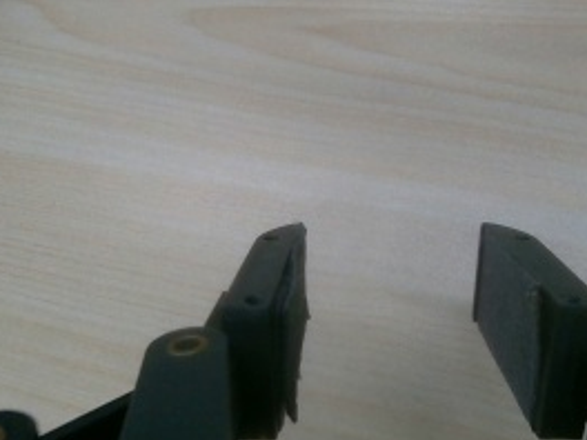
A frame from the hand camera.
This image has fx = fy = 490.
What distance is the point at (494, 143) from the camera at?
5.6 inches
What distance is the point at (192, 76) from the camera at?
7.1 inches
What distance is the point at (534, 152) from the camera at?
5.5 inches
